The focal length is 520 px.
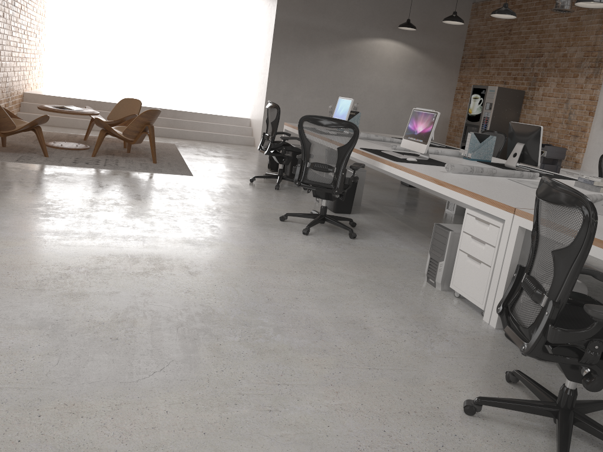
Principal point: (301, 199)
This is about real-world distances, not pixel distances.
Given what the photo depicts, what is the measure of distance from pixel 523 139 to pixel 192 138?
6839 millimetres

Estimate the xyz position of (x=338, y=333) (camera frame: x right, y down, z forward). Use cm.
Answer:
(21, 75, 291)

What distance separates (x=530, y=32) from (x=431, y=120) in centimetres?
578

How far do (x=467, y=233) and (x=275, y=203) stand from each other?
2696 mm

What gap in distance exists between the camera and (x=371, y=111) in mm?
11020

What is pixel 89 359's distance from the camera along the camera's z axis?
7.61 feet

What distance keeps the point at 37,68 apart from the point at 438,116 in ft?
31.8

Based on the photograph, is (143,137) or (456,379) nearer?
(456,379)

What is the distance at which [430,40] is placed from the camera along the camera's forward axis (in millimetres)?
11038

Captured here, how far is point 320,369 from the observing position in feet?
8.21

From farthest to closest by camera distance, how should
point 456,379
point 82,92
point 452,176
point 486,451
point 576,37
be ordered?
point 82,92
point 576,37
point 452,176
point 456,379
point 486,451

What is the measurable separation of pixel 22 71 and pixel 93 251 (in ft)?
24.9

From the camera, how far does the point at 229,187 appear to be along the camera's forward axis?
6410 mm

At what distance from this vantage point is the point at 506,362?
9.32 feet

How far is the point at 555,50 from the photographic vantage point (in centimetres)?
889

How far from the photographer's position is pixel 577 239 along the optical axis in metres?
1.88

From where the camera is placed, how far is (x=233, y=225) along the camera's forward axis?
4.76 meters

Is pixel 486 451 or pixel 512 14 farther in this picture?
pixel 512 14

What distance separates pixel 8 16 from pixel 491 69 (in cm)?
873

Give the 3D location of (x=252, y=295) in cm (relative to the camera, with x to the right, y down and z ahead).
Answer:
(-31, 60, 326)

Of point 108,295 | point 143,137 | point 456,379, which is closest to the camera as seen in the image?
point 456,379

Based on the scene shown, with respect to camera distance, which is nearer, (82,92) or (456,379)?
(456,379)

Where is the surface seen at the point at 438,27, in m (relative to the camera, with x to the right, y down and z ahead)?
(2.89, -3.64, 11.03)
